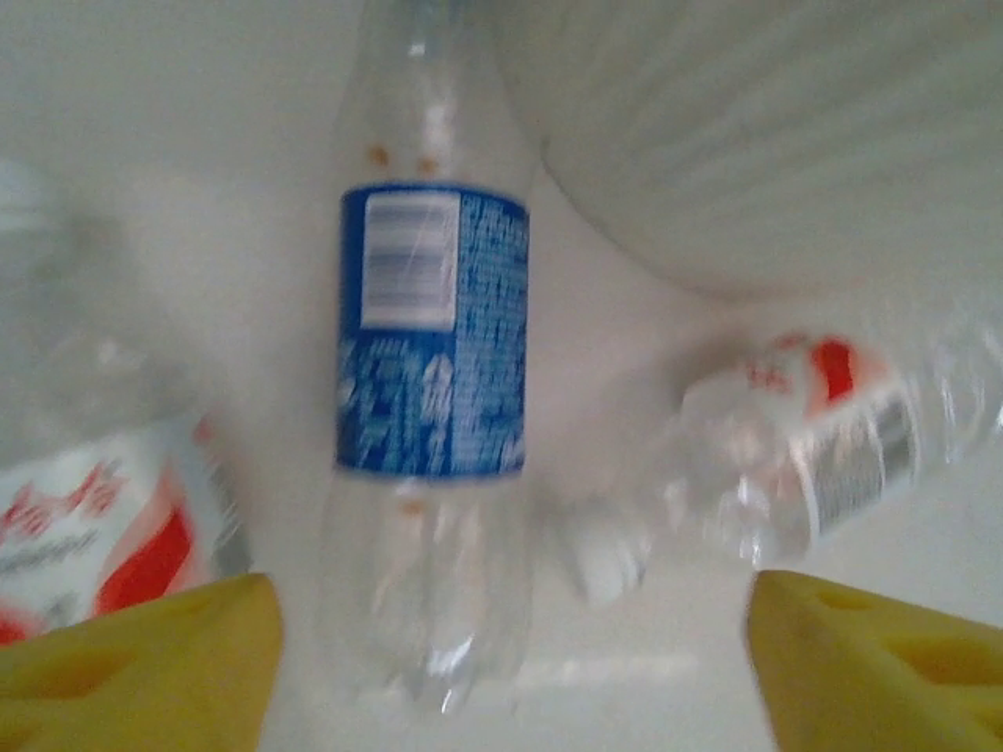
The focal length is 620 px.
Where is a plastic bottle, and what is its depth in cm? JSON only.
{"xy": [427, 555], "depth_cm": 17.3}
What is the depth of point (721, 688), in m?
0.255
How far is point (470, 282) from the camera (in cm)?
16.2
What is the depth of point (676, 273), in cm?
22.8
